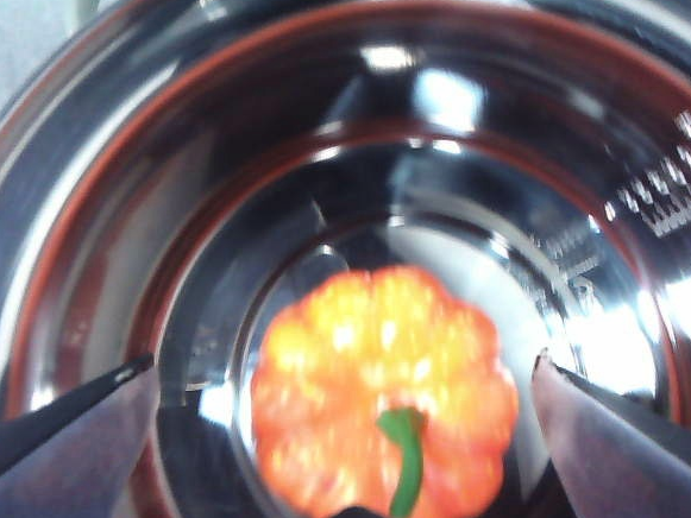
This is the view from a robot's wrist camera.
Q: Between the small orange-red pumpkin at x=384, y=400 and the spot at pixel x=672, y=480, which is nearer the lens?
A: The spot at pixel x=672, y=480
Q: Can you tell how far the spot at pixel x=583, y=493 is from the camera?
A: Approximately 10.1cm
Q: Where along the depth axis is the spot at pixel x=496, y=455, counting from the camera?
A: Approximately 13.7cm
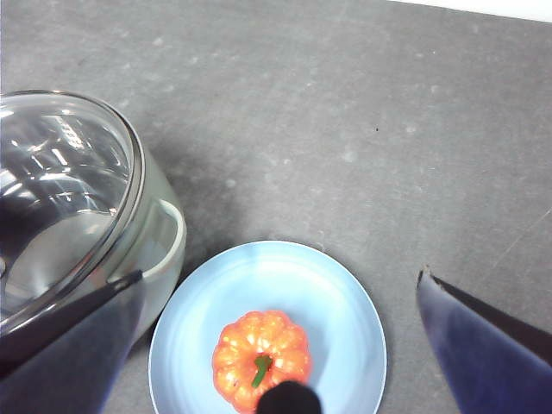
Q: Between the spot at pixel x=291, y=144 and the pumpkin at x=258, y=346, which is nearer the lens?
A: The pumpkin at x=258, y=346
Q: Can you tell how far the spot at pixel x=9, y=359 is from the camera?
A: Approximately 7.2cm
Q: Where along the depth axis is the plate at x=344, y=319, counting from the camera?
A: Approximately 35.7cm
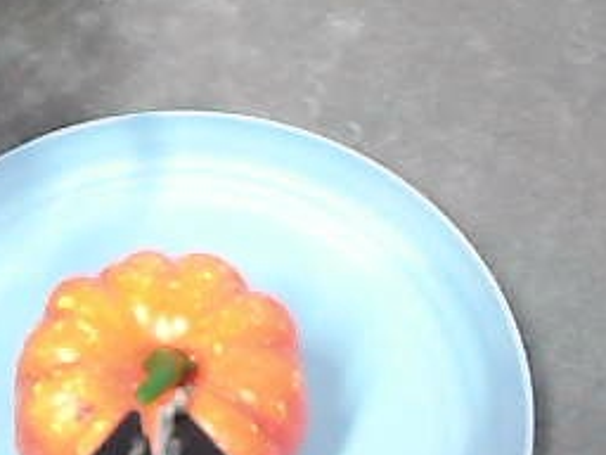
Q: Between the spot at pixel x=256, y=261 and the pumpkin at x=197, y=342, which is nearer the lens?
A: The pumpkin at x=197, y=342
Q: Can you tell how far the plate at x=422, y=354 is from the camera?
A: Approximately 33.7cm
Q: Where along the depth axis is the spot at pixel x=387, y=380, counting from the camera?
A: Approximately 33.3cm
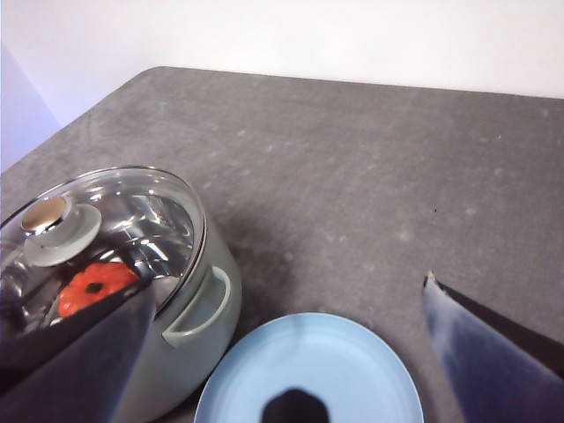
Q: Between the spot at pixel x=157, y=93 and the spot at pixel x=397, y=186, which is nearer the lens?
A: The spot at pixel x=397, y=186
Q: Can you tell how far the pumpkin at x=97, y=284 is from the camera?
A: Approximately 38.3cm
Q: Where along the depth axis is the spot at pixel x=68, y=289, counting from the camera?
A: Approximately 38.8cm
